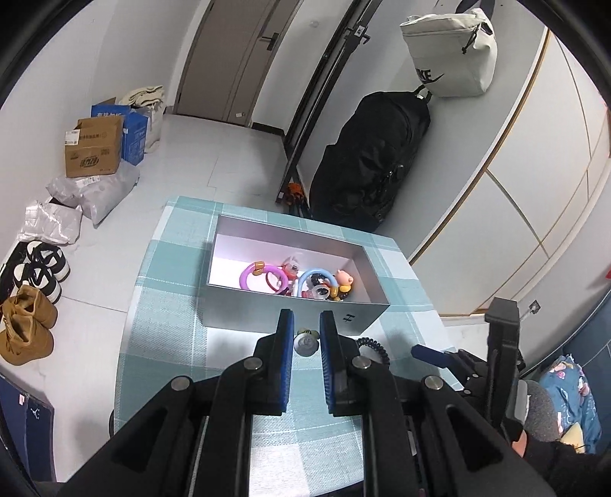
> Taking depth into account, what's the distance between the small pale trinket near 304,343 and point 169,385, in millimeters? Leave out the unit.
69
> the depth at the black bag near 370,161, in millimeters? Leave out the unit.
504
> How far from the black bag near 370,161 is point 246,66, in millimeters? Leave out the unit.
2113
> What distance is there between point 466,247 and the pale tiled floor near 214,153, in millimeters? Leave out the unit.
1573
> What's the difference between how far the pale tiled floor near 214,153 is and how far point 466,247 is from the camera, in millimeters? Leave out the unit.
874
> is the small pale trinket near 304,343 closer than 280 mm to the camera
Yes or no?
Yes.
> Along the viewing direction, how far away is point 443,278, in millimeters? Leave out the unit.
664
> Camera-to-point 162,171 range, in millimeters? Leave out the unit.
1064
